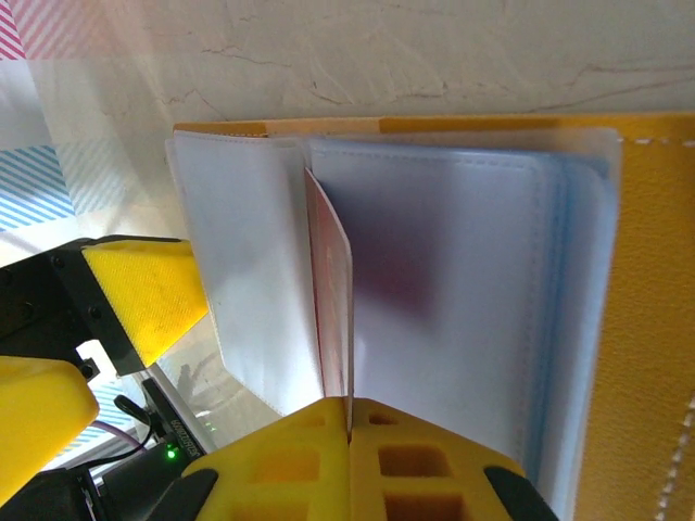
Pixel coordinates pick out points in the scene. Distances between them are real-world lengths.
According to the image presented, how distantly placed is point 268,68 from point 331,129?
0.029 meters

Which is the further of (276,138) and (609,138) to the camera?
(276,138)

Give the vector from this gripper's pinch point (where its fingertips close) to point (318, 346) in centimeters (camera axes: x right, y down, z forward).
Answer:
(-0.8, -1.0, 3.2)

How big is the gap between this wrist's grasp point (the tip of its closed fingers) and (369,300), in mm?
27

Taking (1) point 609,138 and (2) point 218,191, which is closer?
(1) point 609,138

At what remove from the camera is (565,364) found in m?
0.066

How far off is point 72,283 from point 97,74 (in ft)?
0.419

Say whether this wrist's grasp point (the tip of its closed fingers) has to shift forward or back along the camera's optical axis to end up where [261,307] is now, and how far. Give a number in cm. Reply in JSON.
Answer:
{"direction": "forward", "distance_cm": 4.3}

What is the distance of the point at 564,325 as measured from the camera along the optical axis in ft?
0.209

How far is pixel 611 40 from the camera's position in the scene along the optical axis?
0.054 m

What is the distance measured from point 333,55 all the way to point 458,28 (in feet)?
0.105

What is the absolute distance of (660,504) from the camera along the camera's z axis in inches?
2.54

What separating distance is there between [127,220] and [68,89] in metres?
0.107

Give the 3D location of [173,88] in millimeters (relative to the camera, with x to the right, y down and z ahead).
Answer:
(-65, -66, 162)

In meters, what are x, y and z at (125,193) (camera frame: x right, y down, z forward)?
(-0.137, -0.043, 0.267)

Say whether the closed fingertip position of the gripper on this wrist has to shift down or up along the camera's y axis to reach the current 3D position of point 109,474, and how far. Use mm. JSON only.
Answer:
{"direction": "down", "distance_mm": 129}

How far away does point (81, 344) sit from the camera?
0.637 feet

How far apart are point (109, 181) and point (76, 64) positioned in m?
0.074

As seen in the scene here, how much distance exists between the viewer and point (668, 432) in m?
0.060

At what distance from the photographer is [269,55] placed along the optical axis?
110 mm

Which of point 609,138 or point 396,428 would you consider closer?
point 609,138

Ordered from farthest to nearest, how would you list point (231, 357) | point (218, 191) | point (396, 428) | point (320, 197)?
point (231, 357) → point (218, 191) → point (320, 197) → point (396, 428)

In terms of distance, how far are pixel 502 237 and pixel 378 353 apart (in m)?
0.045

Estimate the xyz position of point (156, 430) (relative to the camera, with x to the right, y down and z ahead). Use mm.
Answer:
(-170, 154, 387)

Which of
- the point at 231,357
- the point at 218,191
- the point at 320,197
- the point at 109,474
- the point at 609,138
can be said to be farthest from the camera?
the point at 109,474

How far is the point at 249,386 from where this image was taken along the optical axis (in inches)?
6.45

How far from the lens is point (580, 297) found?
0.199 ft
